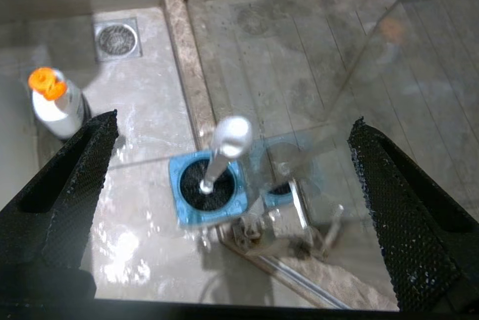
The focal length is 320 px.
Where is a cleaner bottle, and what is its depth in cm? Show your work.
Position in the image: (58, 104)
Edge pixels: (37, 118), (72, 82)
Apparent size = sqrt((72 - 37)^2 + (118 - 82)^2) = 50 px
Real size ≈ 6.4 cm
Distance = focal length * real size / apparent size = 320 * 6.4 / 50 = 41.0 cm
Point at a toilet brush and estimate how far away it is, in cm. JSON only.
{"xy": [227, 149], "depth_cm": 19.9}
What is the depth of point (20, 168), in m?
0.53
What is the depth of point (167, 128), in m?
0.66
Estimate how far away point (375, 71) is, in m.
0.73
